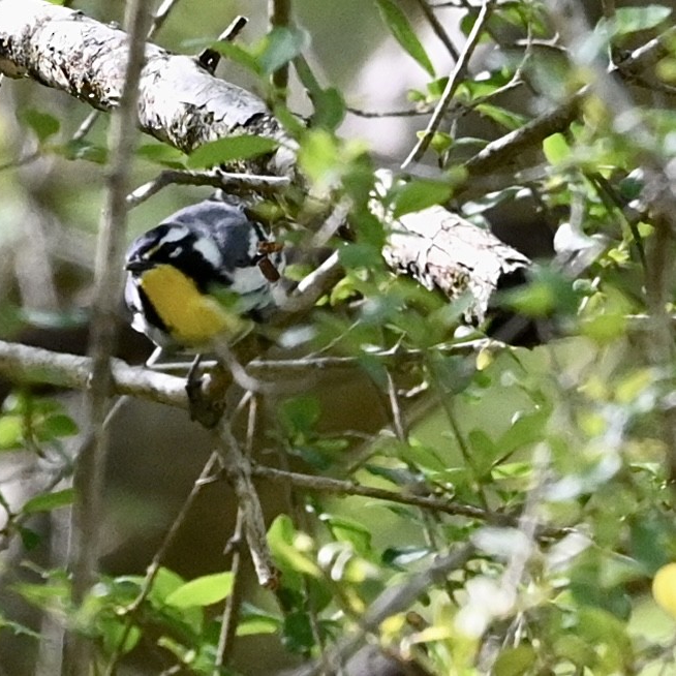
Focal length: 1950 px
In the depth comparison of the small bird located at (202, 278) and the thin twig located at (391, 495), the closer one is the thin twig.
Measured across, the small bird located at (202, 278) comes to 5.0 cm.
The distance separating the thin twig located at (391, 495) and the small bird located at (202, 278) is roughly 18.1 cm.
